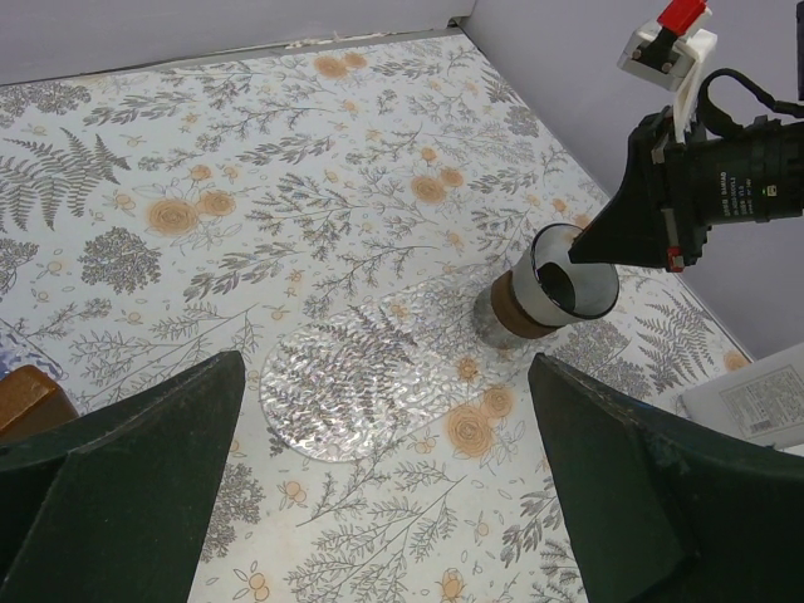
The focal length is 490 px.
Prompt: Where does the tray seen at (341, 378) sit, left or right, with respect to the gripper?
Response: Left

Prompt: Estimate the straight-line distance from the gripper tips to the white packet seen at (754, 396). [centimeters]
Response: Roughly 44.3 cm

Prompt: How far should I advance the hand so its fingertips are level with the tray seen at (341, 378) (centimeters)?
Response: Roughly 13.0 cm

